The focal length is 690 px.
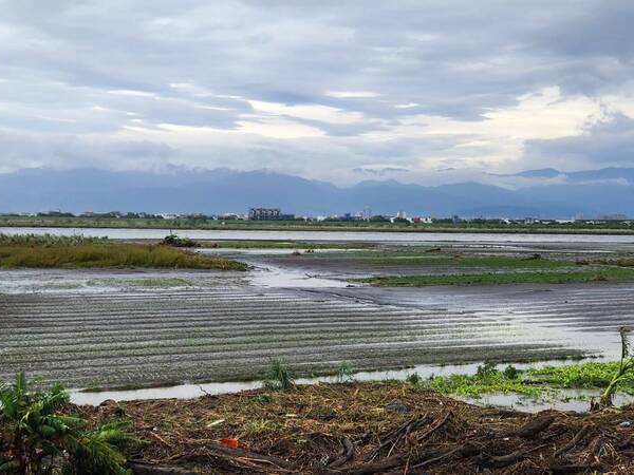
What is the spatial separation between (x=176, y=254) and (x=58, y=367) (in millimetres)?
28591

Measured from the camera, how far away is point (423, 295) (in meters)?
27.6

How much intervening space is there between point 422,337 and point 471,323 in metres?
3.30

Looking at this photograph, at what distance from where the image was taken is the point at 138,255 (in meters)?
40.1

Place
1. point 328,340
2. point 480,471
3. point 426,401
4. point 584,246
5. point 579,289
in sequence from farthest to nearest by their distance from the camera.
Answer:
point 584,246 → point 579,289 → point 328,340 → point 426,401 → point 480,471

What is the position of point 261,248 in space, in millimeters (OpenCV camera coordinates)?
(-4974, 1000, 61564)

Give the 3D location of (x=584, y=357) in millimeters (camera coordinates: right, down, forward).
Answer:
(5788, 2593, 14879)

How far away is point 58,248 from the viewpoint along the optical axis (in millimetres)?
42558

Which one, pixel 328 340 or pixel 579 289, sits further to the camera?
pixel 579 289

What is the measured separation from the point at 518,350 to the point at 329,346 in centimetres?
427

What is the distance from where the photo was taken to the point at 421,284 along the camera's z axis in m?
31.4

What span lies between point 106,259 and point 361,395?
33398 millimetres

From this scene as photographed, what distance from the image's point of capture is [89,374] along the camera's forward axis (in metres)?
12.0

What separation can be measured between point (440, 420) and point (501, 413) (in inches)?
63.5

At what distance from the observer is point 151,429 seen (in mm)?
6740

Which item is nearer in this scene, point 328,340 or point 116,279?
point 328,340

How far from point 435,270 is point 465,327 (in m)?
20.8

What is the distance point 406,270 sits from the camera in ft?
130

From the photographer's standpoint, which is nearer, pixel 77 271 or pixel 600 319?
pixel 600 319

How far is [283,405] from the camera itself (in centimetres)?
804

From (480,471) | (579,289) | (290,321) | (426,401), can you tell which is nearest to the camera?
(480,471)

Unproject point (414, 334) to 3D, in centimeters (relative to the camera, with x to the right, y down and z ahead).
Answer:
(252, 249, 1770)

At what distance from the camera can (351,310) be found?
2229 centimetres
